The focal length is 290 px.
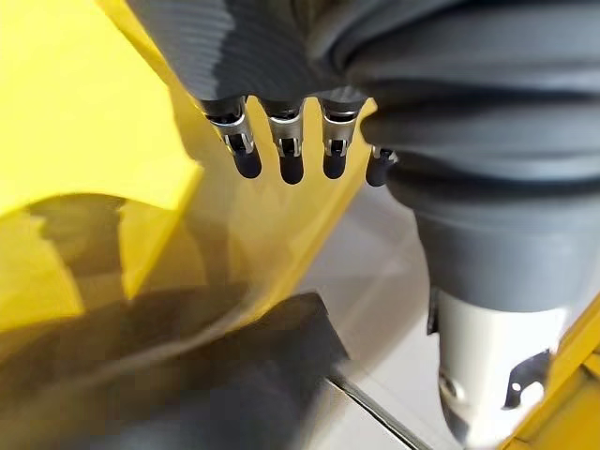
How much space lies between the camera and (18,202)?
140 mm

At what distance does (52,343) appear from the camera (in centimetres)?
15.8

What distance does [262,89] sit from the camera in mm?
85

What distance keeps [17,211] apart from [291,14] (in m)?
0.163

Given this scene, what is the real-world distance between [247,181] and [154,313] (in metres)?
0.114

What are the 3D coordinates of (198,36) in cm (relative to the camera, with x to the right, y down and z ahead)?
(-2.6, -5.0, 7.1)

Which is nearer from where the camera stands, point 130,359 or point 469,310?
point 469,310

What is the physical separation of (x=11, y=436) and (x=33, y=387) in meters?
0.030

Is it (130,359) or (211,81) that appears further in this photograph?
(130,359)

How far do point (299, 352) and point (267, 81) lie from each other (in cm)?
11.9

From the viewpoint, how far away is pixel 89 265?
172mm

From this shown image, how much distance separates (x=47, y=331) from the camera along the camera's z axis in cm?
16.3

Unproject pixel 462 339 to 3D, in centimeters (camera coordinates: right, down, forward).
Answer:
(3.5, 2.2, 6.5)

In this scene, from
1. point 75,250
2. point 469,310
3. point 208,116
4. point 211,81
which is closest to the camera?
point 469,310

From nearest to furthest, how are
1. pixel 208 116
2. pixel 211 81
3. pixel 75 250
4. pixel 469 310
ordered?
pixel 469 310 → pixel 211 81 → pixel 208 116 → pixel 75 250

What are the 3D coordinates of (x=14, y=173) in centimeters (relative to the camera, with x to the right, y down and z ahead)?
(-13.4, -3.1, 13.4)

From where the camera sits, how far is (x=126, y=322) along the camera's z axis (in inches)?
7.49

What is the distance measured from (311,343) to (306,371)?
14 mm

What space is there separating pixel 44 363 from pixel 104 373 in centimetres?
5.3

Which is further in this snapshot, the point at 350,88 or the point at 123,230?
the point at 123,230

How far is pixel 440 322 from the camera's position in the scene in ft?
0.229

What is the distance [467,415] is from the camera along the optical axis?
0.074 meters

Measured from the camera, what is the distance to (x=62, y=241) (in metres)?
0.159
